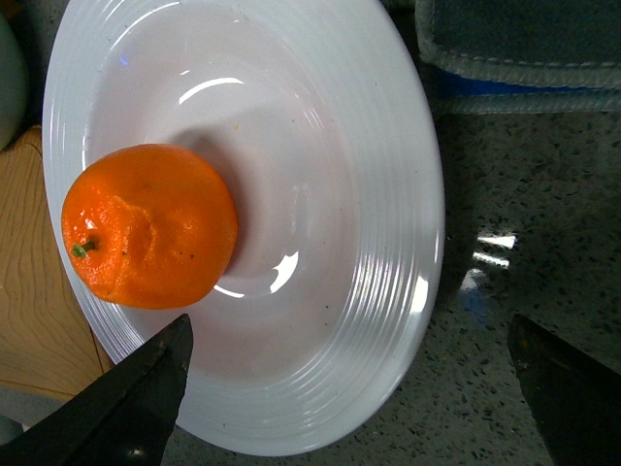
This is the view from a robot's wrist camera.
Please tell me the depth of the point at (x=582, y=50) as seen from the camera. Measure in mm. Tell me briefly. Looks like 103 millimetres.
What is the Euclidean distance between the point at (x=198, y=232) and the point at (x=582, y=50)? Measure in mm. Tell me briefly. It's about 135 millimetres.
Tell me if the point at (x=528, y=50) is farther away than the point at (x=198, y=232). No
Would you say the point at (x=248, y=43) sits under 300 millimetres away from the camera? Yes
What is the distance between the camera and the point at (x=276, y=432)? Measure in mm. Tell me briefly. Approximately 156 millimetres.
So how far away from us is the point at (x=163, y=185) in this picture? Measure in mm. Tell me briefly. Its depth is about 147 millimetres.
